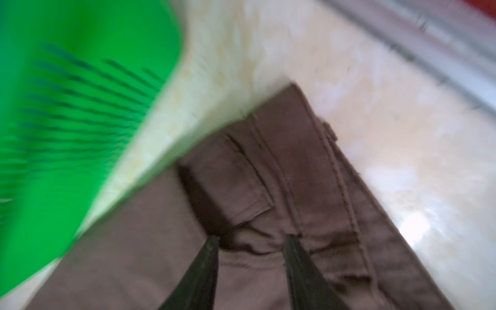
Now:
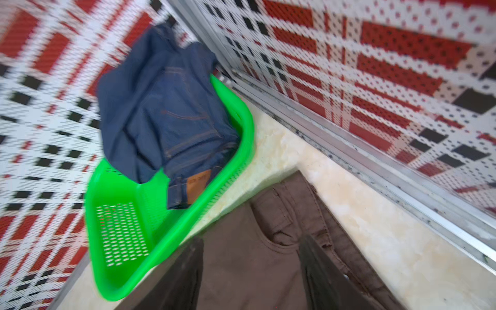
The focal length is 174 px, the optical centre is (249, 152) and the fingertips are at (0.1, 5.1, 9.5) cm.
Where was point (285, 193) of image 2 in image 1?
[257, 146]
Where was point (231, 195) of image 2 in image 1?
[148, 147]
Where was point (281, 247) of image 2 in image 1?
[249, 257]
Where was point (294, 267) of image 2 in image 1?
[277, 292]
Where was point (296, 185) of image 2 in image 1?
[285, 126]
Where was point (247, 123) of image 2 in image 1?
out of view
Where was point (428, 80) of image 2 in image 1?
out of view
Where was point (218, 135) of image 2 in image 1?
out of view
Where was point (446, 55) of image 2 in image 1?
out of view
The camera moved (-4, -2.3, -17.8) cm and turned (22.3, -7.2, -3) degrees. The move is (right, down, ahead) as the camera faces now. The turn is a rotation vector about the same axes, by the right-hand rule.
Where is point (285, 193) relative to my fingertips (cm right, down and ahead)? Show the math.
In image 1: (257, 146)
Lens distortion: small, but non-square pixels can throw off triangulation
Depth ≈ 28.3 cm
Right of the camera ≈ 6.0 cm
Down from the camera ≈ 6.2 cm
From the fingertips = (right, down, depth) - fingertips = (6.0, 6.2, 28.3) - (0.1, 5.1, 9.5) = (5.9, 1.1, 18.8) cm
If I closed now, would that point be between the fingertips? no
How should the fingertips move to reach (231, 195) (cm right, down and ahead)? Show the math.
In image 1: (148, 147)
Lens distortion: small
With the camera's turn undone = (148, 147) rotated by (-22.3, 7.2, 3) degrees = (169, 211)
Shift in x = 169 - 231 = -62 px
Pixels from centre = 169 - 249 = -80 px
Depth = (focal length * move right - pixels from centre * move ahead) / shift = (174 * (-4) - (-80) * (-17.8)) / (-62) = (-696 - 1424) / (-62) = -2120 / (-62) = 34.2 cm
Right of the camera ≈ -3.4 cm
Down from the camera ≈ 7.8 cm
From the fingertips = (right, down, depth) - fingertips = (-3.4, 7.8, 34.2) - (0.1, 5.1, 9.5) = (-3.5, 2.7, 24.7) cm
If I closed now, would that point be between the fingertips? no
